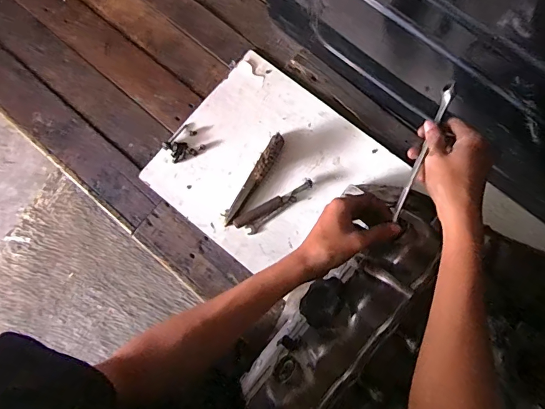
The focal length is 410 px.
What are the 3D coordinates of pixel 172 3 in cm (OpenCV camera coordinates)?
(-23.0, -46.3, 93.5)

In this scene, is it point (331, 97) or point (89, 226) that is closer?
point (331, 97)

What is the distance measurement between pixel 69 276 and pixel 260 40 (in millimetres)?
1083

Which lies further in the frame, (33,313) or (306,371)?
(33,313)

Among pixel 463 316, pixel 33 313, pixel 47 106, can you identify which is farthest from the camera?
pixel 33 313

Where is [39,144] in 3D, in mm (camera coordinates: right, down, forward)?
(-483, -125, 842)

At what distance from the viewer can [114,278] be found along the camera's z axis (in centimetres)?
143.1

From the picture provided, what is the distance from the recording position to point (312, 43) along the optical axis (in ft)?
2.608

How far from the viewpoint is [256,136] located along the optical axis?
0.819 metres

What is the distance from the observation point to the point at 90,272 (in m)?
1.428

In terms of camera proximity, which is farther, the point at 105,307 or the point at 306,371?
the point at 105,307

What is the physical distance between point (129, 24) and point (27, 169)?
967 millimetres

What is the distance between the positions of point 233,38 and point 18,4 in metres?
0.491

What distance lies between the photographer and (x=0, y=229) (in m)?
1.553

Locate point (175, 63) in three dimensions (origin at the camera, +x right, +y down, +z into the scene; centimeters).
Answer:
(-21.3, -30.9, 88.9)

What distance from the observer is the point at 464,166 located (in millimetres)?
410

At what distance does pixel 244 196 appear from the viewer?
30.99 inches

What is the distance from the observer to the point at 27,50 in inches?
35.47

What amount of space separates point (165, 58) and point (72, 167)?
1.012 feet

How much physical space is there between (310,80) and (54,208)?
110.1 cm

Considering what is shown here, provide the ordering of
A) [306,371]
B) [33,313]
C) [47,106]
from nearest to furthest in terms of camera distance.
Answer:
[306,371] < [47,106] < [33,313]

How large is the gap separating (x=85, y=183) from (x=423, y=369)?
713 millimetres

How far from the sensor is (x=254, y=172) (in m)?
0.786
